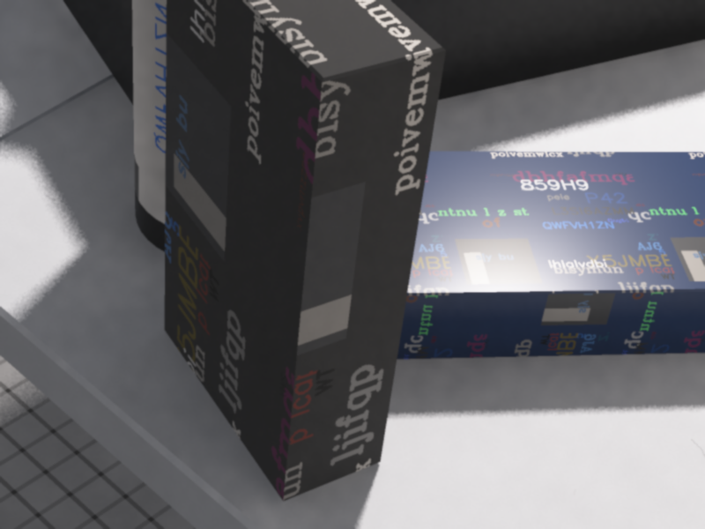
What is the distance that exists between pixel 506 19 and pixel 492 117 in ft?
0.152

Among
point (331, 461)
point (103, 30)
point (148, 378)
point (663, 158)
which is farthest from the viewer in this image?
point (103, 30)

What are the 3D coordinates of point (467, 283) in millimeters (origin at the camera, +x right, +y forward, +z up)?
(43, 521, -7)

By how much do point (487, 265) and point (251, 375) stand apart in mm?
110

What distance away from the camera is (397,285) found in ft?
1.435

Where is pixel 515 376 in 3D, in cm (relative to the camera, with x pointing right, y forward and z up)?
(6.2, 53.5, -4.3)

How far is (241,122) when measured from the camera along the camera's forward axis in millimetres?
419

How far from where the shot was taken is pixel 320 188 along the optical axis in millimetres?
391

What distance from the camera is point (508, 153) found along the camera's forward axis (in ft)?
1.922

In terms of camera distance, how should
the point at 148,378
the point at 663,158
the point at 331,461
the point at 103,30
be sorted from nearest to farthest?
the point at 331,461, the point at 148,378, the point at 663,158, the point at 103,30

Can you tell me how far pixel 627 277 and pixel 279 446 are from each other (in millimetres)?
155

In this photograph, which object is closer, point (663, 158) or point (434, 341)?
point (434, 341)

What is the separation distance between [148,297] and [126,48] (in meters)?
0.138

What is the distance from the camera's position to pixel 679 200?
572 mm

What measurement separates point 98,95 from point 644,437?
298 millimetres

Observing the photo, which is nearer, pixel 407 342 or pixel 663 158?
pixel 407 342

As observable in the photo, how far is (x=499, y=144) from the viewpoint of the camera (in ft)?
2.133

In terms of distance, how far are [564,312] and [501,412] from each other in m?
0.045

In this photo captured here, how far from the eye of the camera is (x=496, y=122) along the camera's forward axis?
663 millimetres

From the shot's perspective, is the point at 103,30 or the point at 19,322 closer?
the point at 19,322

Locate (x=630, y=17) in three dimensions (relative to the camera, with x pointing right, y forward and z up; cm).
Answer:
(13.8, 69.6, 12.3)

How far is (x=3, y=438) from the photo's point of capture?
1343 millimetres

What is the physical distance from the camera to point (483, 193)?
0.563 metres
